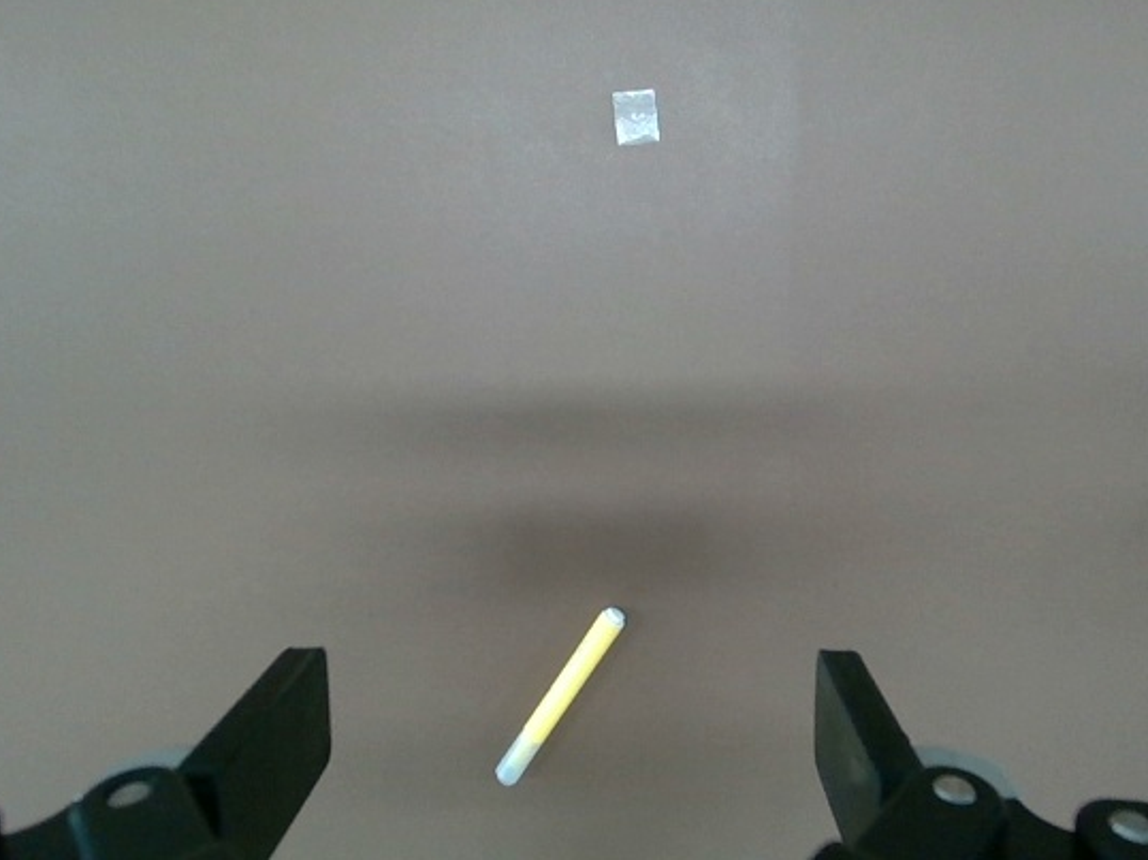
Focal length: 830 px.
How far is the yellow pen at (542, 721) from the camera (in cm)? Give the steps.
Real size ≈ 13.4 cm
Edges: (502, 782), (619, 609)
Size in the image = √((619 - 502)² + (782 - 609)²) = 209 px
Depth = focal length × real size / size in the image = 830 × 13.4 / 209 = 53.2 cm
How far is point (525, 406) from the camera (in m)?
0.499
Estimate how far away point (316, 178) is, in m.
0.481
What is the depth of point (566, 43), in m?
0.469
